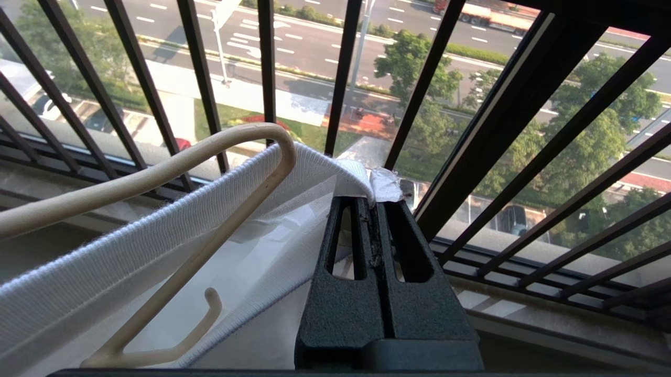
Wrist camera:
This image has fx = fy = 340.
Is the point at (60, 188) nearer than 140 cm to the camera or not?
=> yes
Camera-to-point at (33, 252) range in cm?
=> 103.3 cm
